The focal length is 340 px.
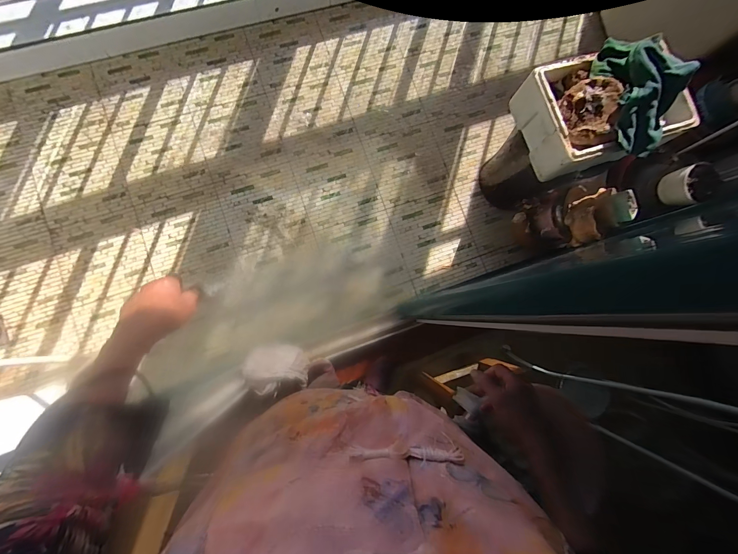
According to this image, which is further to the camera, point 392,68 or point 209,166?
point 392,68

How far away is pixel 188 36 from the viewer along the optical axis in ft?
4.326

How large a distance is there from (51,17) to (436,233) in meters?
1.604

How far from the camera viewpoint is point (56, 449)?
282 millimetres

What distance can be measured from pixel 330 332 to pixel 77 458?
100.5 cm

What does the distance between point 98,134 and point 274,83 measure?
2.267 feet

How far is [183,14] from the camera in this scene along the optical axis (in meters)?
1.280

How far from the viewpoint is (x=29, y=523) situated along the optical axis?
24.5 cm

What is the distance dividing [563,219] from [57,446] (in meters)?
1.292

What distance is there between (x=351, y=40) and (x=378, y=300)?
1.095 metres

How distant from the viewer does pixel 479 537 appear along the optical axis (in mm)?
179

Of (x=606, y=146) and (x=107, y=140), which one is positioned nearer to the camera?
(x=606, y=146)

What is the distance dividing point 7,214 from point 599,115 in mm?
1936

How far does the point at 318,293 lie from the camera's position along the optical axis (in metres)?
1.304

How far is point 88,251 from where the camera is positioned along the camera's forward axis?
3.989 ft

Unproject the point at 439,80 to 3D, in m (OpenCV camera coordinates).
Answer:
(0.303, -0.851, 1.452)

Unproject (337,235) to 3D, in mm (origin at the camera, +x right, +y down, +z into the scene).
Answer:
(-124, -162, 1320)

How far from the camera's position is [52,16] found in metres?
1.205

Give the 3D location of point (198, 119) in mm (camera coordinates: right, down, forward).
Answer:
(-660, -610, 1299)

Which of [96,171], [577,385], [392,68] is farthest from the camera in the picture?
[392,68]

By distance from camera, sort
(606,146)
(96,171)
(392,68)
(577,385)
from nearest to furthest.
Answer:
(606,146) → (577,385) → (96,171) → (392,68)

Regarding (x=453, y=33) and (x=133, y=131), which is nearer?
(x=133, y=131)

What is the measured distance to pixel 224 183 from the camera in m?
1.303
